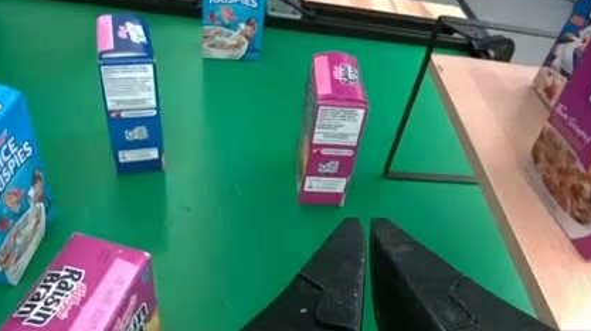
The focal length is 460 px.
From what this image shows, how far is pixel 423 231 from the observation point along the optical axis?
43.8 cm

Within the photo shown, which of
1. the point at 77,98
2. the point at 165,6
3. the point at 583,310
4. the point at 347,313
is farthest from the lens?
the point at 165,6

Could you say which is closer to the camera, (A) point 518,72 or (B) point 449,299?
(B) point 449,299

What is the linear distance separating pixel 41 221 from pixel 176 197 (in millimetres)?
106

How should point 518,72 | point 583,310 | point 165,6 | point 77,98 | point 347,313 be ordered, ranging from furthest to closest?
1. point 165,6
2. point 77,98
3. point 518,72
4. point 583,310
5. point 347,313

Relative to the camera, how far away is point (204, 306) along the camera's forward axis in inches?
13.91

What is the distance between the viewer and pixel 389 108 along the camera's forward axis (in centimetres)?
58.2

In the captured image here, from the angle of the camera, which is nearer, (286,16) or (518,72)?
(518,72)

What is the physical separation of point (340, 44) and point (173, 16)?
24.5 centimetres

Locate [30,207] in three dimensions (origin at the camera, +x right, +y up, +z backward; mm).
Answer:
(-191, -30, -349)

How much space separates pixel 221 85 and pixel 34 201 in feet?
0.873

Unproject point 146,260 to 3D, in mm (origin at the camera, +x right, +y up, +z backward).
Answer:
(-74, -48, -239)

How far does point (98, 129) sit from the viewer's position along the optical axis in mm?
480

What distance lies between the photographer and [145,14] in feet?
2.184

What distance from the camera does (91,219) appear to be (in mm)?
398

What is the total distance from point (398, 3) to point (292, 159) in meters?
0.504

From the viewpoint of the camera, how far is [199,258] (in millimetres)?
383

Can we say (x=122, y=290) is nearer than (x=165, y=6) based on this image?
Yes

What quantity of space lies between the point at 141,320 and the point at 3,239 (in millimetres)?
133

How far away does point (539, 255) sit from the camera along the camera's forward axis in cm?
24.2

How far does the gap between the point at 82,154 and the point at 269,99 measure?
0.212 m

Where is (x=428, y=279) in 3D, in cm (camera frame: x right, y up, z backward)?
(2.2, -1.8, -7.3)

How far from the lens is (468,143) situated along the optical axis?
0.998 feet
